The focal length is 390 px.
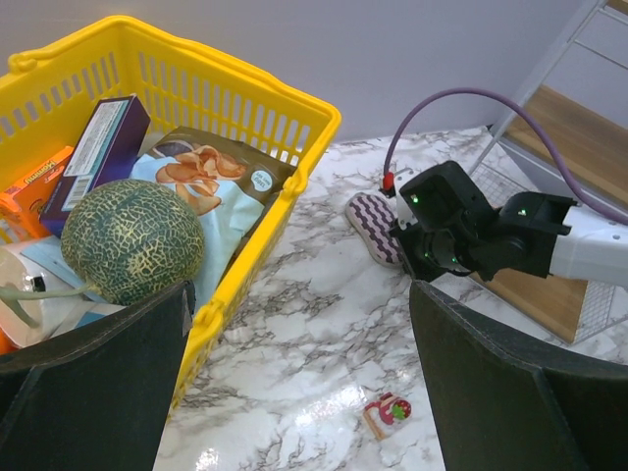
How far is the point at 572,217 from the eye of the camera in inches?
14.28

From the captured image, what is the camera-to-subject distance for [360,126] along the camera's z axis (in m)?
0.797

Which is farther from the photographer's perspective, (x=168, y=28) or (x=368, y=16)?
(x=368, y=16)

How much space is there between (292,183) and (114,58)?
1.059ft

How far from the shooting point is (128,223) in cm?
30.8

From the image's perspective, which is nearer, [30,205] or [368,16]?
[30,205]

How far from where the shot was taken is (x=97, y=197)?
31.9 centimetres

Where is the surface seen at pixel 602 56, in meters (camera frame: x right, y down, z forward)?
(0.534, -0.343, 0.709)

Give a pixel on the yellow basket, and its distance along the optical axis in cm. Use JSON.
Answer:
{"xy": [245, 113], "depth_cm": 50.3}

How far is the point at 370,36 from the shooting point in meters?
0.635

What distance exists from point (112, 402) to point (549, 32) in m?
0.991

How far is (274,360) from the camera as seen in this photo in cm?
51.6

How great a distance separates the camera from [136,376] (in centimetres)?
10.3

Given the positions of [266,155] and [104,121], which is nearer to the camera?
[104,121]

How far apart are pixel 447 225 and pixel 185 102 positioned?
379 millimetres

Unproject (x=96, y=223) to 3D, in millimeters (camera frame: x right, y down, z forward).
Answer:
(-176, -14, 306)

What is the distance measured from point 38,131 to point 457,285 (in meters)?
0.631

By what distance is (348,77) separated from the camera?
0.685m
